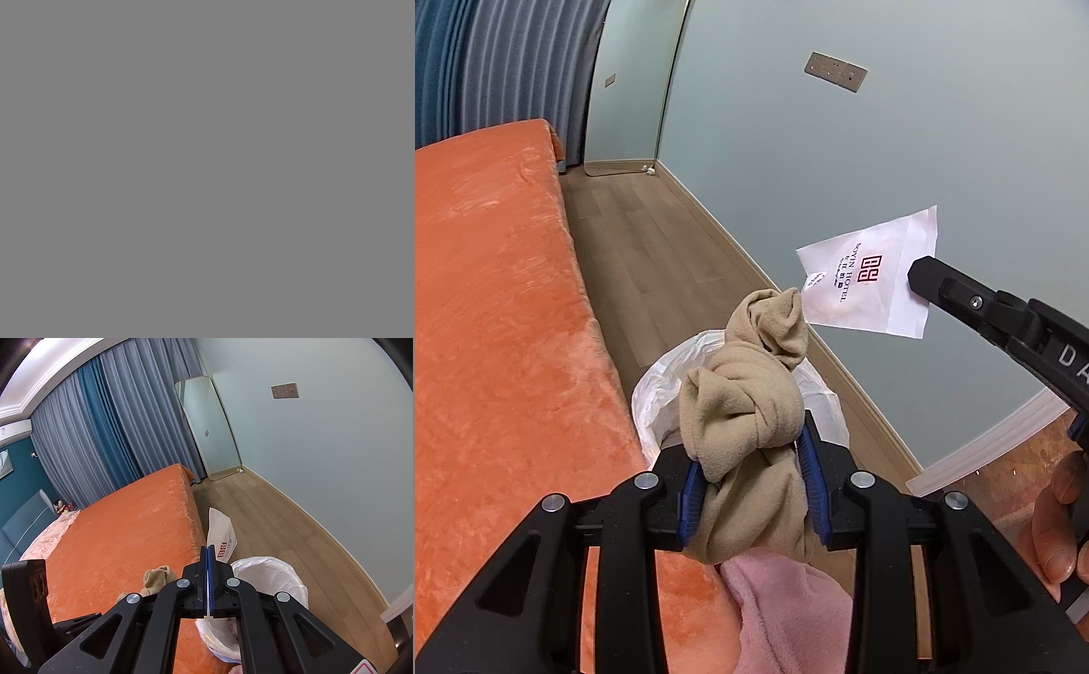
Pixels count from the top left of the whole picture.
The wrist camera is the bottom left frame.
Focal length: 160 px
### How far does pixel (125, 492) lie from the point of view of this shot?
1.40 metres

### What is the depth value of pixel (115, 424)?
1.54 metres

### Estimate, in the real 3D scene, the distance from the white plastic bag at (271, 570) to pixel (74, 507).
2.75 metres

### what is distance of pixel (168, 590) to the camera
0.07 metres

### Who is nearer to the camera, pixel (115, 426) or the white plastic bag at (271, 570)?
the white plastic bag at (271, 570)

